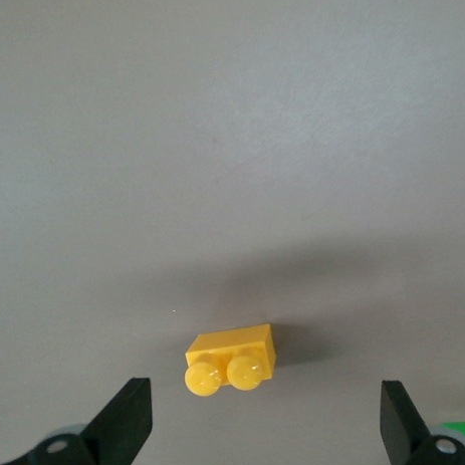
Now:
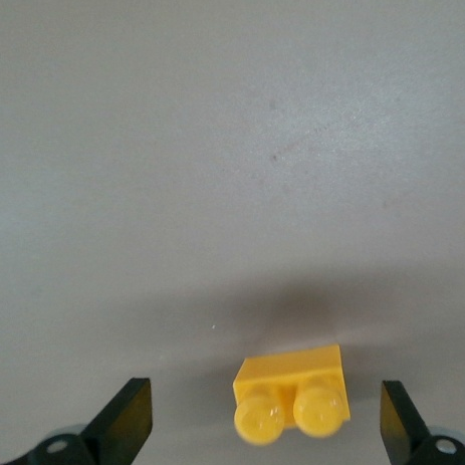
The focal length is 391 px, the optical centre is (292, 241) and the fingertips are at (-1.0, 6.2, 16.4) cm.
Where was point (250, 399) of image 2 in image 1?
[196, 364]
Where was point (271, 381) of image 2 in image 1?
[213, 352]
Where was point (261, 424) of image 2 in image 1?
[203, 381]
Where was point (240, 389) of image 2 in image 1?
[191, 357]
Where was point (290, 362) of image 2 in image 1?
[230, 337]
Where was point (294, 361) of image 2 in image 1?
[233, 337]
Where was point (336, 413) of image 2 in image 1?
[257, 374]
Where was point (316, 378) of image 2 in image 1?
[245, 349]
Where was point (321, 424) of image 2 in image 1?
[245, 381]
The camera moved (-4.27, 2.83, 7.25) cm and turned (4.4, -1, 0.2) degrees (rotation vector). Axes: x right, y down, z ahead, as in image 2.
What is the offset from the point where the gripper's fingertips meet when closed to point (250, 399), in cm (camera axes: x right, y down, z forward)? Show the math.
In image 1: (196, 364)
Lens distortion: small
Without the rotation = (196, 364) rotated by (-4.4, 1, -0.2) degrees = (201, 398)
Shift in x = 201 - 250 = -49 px
Pixels from centre = 201 - 292 = -91 px
Depth = (focal length * move right - pixels from centre * move ahead) / shift = (391 * (-4.27) - (-91) * 7.25) / (-49) = (-1669.57 - (-659.75)) / (-49) = -1009.82 / (-49) = 20.6 cm
Right of the camera = (x - centre x) * depth / focal length = (250 - 292) * 20.6 / 391 = -2.2 cm
Down from the camera = (y - centre y) * depth / focal length = (399 - 241) * 20.6 / 391 = 8.3 cm
Offset = (right, down, depth) - fingertips = (-2.2, 8.3, 20.6) - (-1.0, 6.2, 16.4) = (-1.2, 2.1, 4.2) cm
Between the fingers? no
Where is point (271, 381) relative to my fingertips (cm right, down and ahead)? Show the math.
In image 1: (213, 352)
Lens distortion: small
Without the rotation = (213, 352) rotated by (-4.4, 1, -0.2) degrees = (219, 385)
Shift in x = 219 - 271 = -52 px
Pixels from centre = 219 - 292 = -73 px
Depth = (focal length * move right - pixels from centre * move ahead) / shift = (391 * (-4.27) - (-73) * 7.25) / (-52) = (-1669.57 - (-529.25)) / (-52) = -1140.32 / (-52) = 21.9 cm
Right of the camera = (x - centre x) * depth / focal length = (271 - 292) * 21.9 / 391 = -1.2 cm
Down from the camera = (y - centre y) * depth / focal length = (381 - 241) * 21.9 / 391 = 7.8 cm
Offset = (right, down, depth) - fingertips = (-1.2, 7.8, 21.9) - (-1.0, 6.2, 16.4) = (-0.2, 1.6, 5.5) cm
Between the fingers? no
